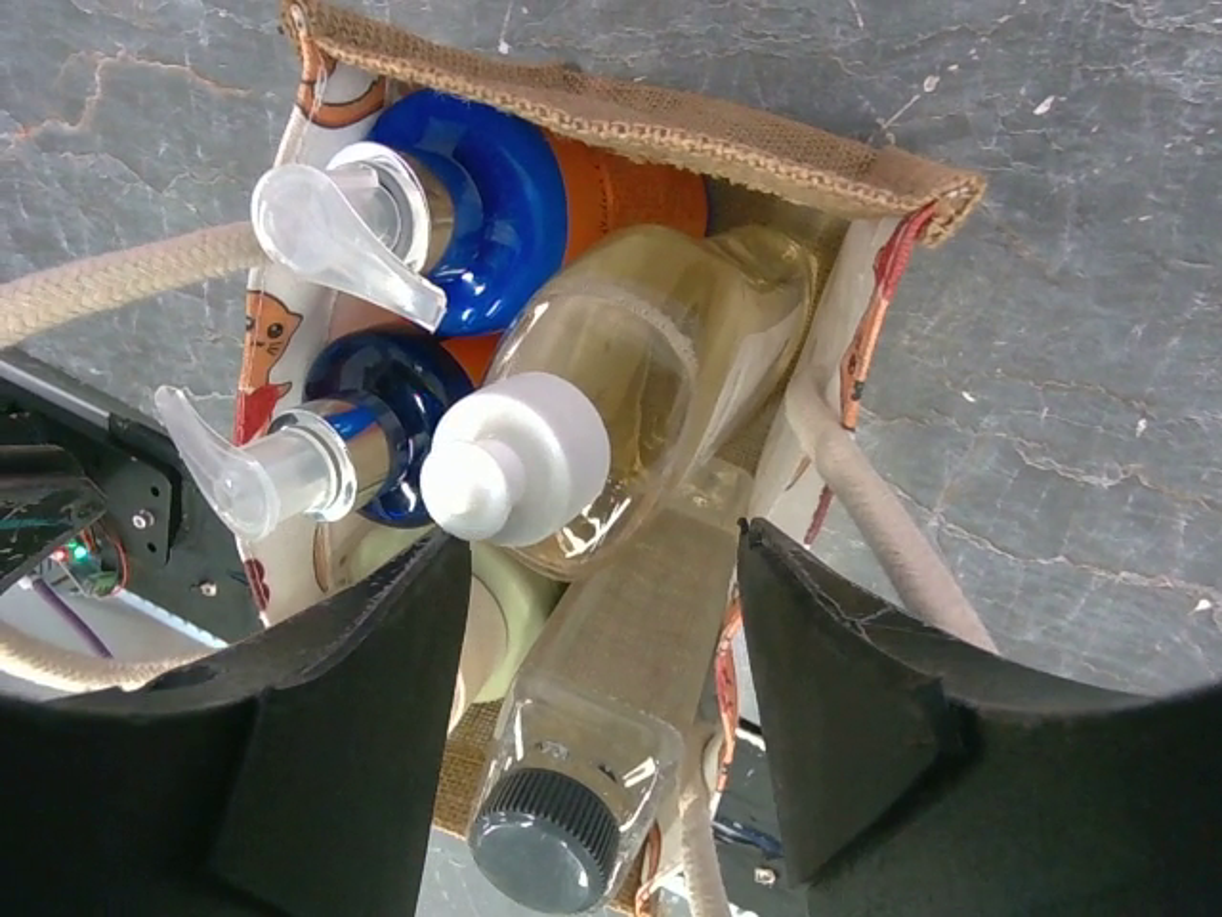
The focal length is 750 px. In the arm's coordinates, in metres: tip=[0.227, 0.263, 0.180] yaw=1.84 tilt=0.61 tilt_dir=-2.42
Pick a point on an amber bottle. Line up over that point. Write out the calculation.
Amber bottle: pixel (659, 363)
Spot straight below the gripper: (726, 366)
Gap right in the image ~ 0.007 m, after correcting for the viewing angle (in raw pixels, the point is left of the landing spot)
Gap up in the image ~ 0.034 m
Image right, in the arm's axes = (cos(yaw), sin(yaw)) = (cos(1.84), sin(1.84)) = (-0.266, 0.964)
Image up, in the arm's axes = (-sin(yaw), cos(yaw)) = (-0.964, -0.266)
Move = gap right * image right + gap up * image up = 0.007 * (-0.266, 0.964) + 0.034 * (-0.964, -0.266) = (-0.035, -0.002) m
New position = tip + move = (0.227, 0.263) + (-0.035, -0.002) = (0.192, 0.261) m
Length of the move = sqrt((-0.035)**2 + (-0.002)**2) = 0.035 m
Lined up to begin with (within 0.02 m)? 0.035 >= 0.02, so no
